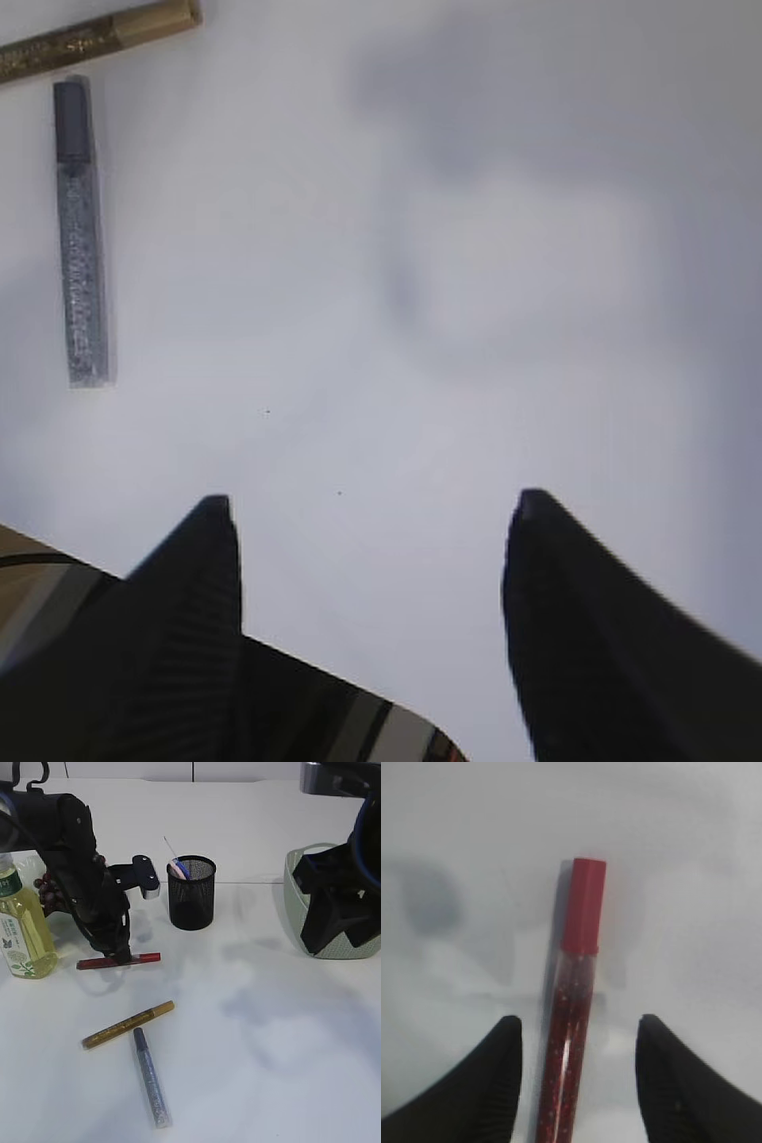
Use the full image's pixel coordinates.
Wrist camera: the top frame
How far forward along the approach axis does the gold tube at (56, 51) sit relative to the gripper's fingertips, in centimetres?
25.5
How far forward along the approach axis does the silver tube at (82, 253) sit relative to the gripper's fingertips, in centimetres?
23.1
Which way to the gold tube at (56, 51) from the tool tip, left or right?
left
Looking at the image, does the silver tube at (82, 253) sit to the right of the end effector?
nope
